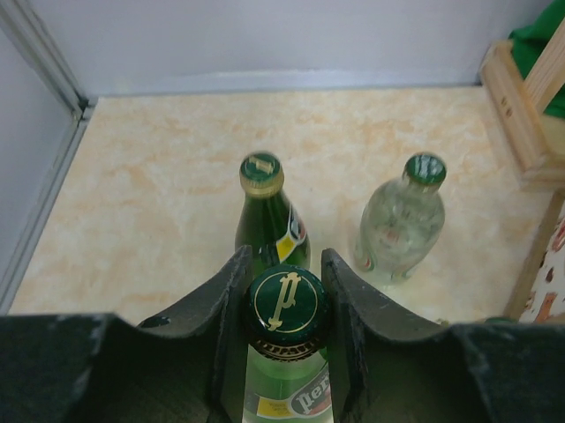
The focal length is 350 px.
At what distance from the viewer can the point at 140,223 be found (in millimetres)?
414

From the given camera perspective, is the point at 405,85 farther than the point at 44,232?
Yes

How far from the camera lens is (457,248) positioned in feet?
1.256

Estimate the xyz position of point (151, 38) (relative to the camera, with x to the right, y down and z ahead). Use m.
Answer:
(-0.199, -0.256, 0.502)

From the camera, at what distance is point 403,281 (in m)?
0.342

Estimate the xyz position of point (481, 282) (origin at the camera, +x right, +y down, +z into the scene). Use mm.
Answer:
(206, 75, 361)

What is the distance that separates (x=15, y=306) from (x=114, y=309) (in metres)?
0.109

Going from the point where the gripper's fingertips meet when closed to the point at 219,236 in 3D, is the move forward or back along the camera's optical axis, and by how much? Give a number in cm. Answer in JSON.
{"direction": "forward", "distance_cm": 25.2}

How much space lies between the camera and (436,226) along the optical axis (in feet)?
0.868

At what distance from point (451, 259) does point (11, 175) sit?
54.9 cm

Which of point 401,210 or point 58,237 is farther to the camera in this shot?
point 58,237

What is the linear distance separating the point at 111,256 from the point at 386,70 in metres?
0.478

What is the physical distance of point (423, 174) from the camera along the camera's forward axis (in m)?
0.230

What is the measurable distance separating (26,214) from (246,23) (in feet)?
1.300

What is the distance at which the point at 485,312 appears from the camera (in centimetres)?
34.4

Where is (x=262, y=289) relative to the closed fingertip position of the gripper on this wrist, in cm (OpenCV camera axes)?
(-0.8, 0.3, -5.2)

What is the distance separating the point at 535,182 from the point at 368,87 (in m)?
0.267

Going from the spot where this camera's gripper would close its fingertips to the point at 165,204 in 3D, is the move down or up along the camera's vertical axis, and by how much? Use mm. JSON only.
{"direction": "up", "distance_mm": 29}

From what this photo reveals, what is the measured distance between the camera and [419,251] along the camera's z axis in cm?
27.9

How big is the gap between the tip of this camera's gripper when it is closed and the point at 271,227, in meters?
0.100

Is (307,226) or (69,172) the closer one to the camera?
(307,226)

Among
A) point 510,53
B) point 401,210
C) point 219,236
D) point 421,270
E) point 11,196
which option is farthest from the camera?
point 510,53

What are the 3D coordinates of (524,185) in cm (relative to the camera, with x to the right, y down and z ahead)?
(28.9, -3.2, 41.4)

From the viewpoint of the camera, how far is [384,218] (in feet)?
0.885

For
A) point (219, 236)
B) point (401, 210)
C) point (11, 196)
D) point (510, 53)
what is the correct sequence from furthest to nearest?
point (510, 53)
point (11, 196)
point (219, 236)
point (401, 210)

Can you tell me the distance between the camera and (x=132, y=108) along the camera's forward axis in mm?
525

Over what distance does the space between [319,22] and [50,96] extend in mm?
415
